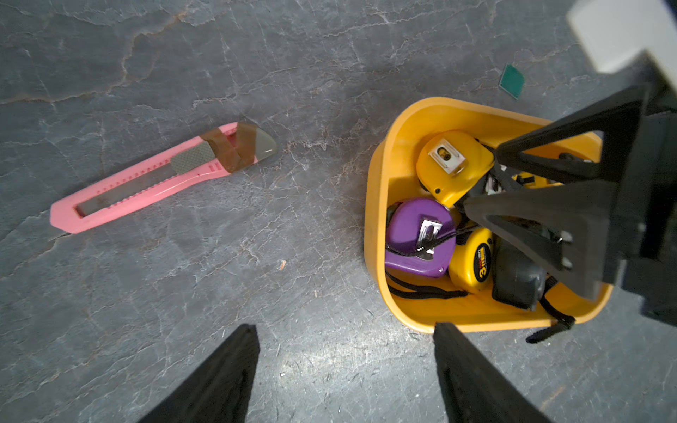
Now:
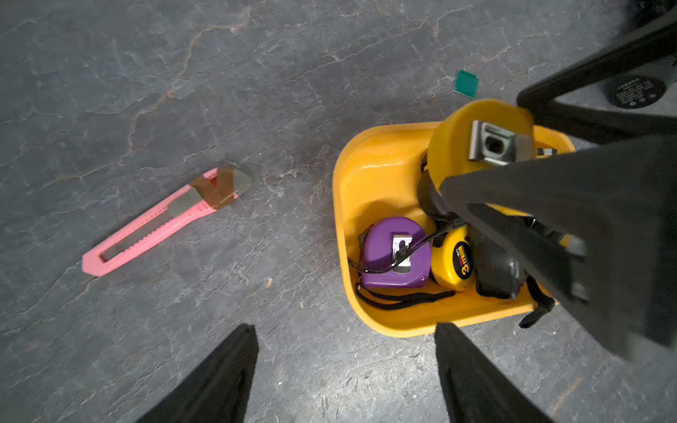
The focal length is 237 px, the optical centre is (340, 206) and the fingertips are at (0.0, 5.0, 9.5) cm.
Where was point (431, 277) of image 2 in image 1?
[446, 274]
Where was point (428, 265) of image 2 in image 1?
[449, 260]
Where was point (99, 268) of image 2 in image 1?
[74, 223]
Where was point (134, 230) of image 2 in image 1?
[124, 182]
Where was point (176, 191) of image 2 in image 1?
[182, 142]
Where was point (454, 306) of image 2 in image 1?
[468, 308]
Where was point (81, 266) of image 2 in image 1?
[49, 218]
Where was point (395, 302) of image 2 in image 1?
[410, 291]
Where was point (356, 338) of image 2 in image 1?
[368, 334]
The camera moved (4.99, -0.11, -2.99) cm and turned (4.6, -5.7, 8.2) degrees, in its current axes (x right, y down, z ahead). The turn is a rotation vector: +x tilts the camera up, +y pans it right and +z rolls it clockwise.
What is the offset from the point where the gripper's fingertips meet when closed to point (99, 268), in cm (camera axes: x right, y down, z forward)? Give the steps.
In image 1: (74, 223)
Lens distortion: small
With the camera's turn undone = (74, 223) rotated by (-4.6, 5.7, -8.2) degrees = (125, 273)
Shift in x = 125 - 99 = 26 px
Pixels from centre = 125 - 340 = -215 px
Depth = (focal length * move right - pixels from centre * move ahead) / shift = (237 * 4.99 - (-215) * (-2.99)) / 26 = (1182.63 - 642.85) / 26 = 539.78 / 26 = 20.8 cm
Right of the camera ~ -21.2 cm
Down from the camera ~ 5.1 cm
From the fingertips = (right, down, depth) - fingertips = (-21.2, 5.1, 20.8) - (0.0, 5.0, 9.5) = (-21.2, 0.1, 11.3) cm
Would the fingertips close on that exact spot? no
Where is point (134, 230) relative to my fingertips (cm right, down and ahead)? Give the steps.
In image 1: (124, 182)
Lens distortion: small
With the camera's turn undone = (124, 182) rotated by (-4.6, 5.7, -8.2) degrees = (164, 229)
Shift in x = 164 - 134 = 30 px
Pixels from centre = 164 - 340 = -176 px
Depth = (focal length * move right - pixels from centre * move ahead) / shift = (237 * 4.99 - (-176) * (-2.99)) / 30 = (1182.63 - 526.24) / 30 = 656.39 / 30 = 21.9 cm
Right of the camera = (x - centre x) * depth / focal length = (134 - 340) * 21.9 / 237 = -19.0 cm
Down from the camera = (y - centre y) * depth / focal length = (230 - 206) * 21.9 / 237 = 2.2 cm
From the fingertips = (right, down, depth) - fingertips = (-19.0, 2.2, 21.9) - (0.0, 5.0, 9.5) = (-19.0, -2.8, 12.4) cm
Would the fingertips close on that exact spot? no
